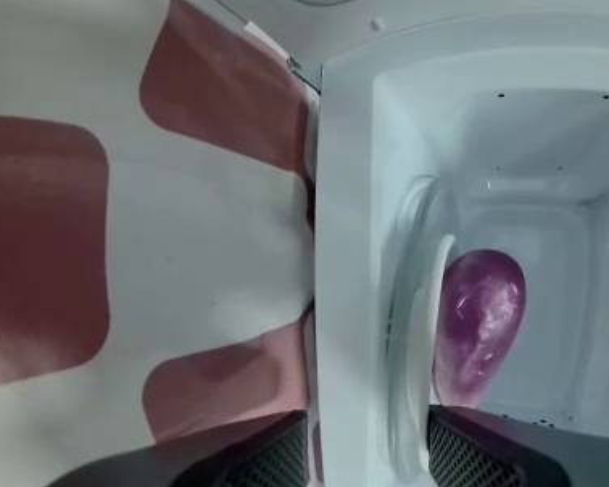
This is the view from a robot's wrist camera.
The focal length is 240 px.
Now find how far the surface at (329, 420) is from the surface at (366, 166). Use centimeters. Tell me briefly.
About 11.9 centimetres, straight-line.
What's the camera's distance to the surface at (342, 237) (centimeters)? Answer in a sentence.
The depth is 10.1 centimetres.
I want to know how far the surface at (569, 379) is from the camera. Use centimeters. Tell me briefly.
Roughly 15.4 centimetres.
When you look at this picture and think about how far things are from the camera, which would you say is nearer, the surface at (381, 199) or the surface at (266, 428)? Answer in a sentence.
The surface at (266, 428) is the nearer one.
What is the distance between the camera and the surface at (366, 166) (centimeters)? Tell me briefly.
Estimated at 9.7 centimetres.
